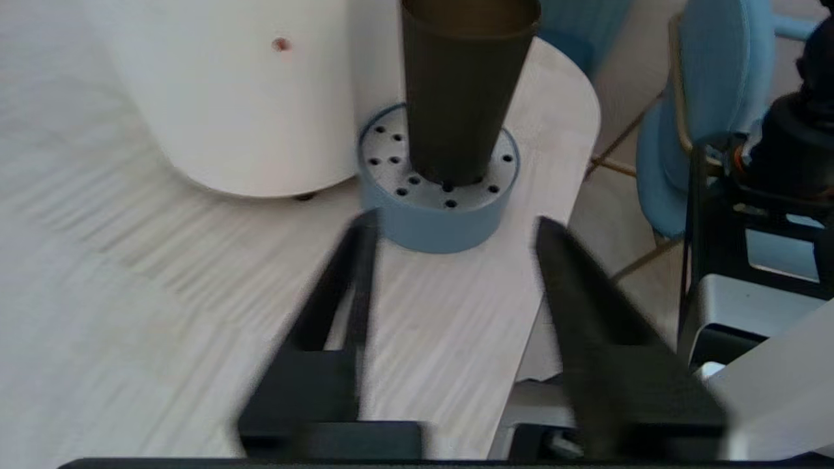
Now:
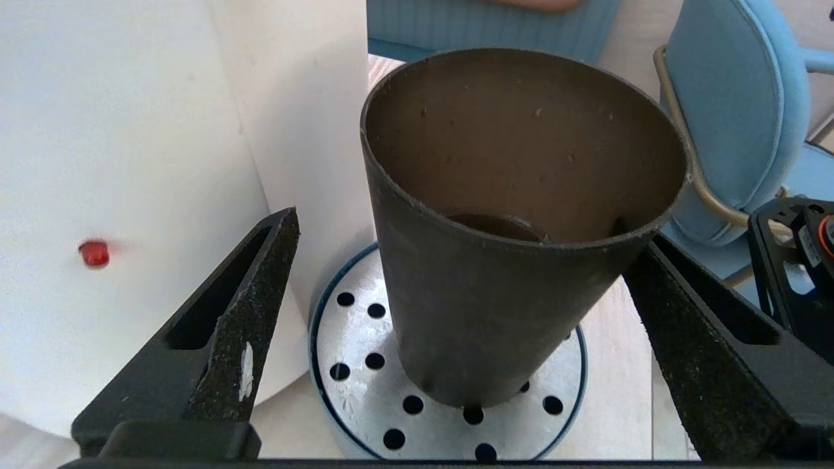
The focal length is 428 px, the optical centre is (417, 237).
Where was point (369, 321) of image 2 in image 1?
[393, 141]
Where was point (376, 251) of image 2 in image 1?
[400, 107]
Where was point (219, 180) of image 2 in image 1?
[332, 21]
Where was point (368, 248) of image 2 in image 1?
[395, 106]
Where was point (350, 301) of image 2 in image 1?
[383, 130]
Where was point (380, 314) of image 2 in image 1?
[400, 139]
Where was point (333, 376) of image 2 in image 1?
[371, 163]
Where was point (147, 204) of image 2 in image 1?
[303, 26]
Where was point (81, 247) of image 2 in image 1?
[276, 42]
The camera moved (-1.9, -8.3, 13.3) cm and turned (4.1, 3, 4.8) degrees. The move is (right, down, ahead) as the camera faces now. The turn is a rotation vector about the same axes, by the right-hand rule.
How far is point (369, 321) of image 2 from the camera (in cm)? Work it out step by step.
In image 1: (393, 141)
Lens distortion: small
With the camera's turn undone = (393, 141) rotated by (-4.1, -3, -4.8) degrees = (364, 176)
Disparity in y = 176 - 321 = -145 px
Pixels from centre = 176 - 237 = -61 px
Depth = (focal length * move down - pixels from centre * move ahead) / disparity = (428 * (-8.3) - (-61) * 13.3) / (-145) = (-3552.4 - (-811.3)) / (-145) = -2741.1 / (-145) = 18.9 cm
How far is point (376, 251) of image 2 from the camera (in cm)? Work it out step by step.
In image 1: (400, 107)
Lens distortion: small
With the camera's turn undone = (400, 107) rotated by (-4.1, -3, -4.8) degrees = (369, 142)
Disparity in y = 142 - 251 = -109 px
Pixels from centre = 142 - 237 = -95 px
Depth = (focal length * move down - pixels from centre * move ahead) / disparity = (428 * (-8.3) - (-95) * 13.3) / (-109) = (-3552.4 - (-1263.5)) / (-109) = -2288.9 / (-109) = 21.0 cm
